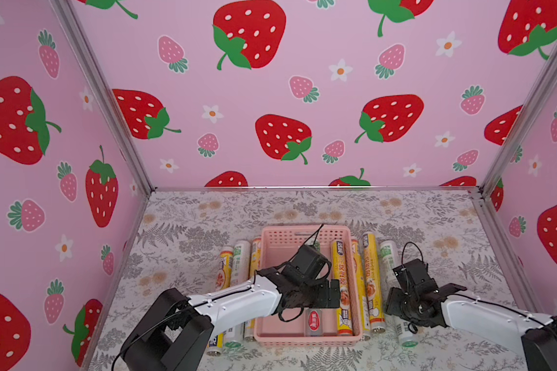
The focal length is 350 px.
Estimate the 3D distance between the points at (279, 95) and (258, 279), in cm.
59.8
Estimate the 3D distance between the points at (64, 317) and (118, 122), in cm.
55.2
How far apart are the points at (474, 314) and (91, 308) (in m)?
0.912
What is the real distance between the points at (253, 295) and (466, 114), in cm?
86.4
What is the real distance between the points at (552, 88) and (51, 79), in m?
1.246
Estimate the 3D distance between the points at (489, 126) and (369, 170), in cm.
38.4
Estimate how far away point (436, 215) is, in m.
1.168
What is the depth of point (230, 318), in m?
0.542
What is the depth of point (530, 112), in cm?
101.1
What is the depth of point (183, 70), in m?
0.952
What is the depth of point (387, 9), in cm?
83.6
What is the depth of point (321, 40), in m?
0.893
